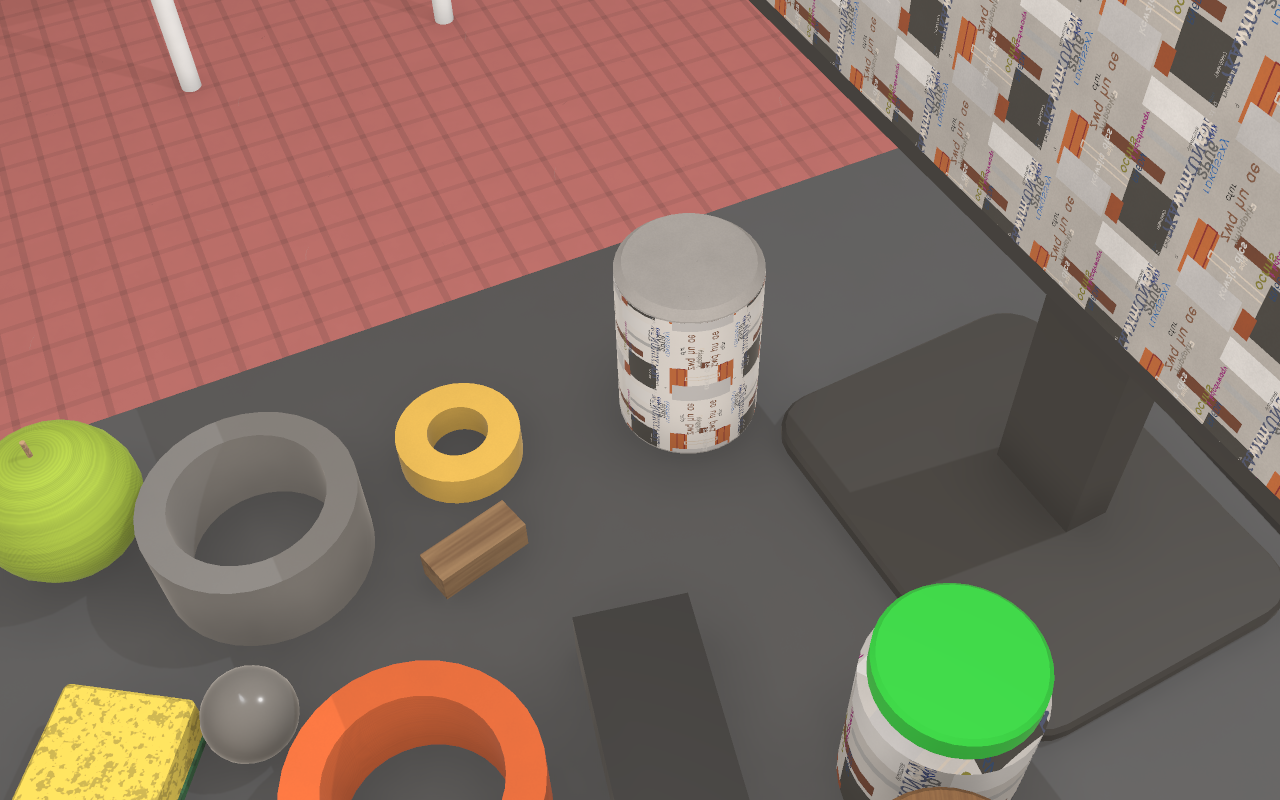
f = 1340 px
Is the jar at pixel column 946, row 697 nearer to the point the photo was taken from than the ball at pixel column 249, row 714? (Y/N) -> Y
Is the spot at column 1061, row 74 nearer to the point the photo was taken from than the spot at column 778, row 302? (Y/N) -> Y
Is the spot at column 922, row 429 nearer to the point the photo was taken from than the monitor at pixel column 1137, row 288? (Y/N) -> N
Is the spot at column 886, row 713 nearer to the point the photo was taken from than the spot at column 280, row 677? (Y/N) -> Y
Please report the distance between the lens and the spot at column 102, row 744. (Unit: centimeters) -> 58.0 centimetres
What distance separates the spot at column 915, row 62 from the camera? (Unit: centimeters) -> 60.5 centimetres
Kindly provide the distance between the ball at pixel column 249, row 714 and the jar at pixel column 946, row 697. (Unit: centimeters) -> 29.3 centimetres
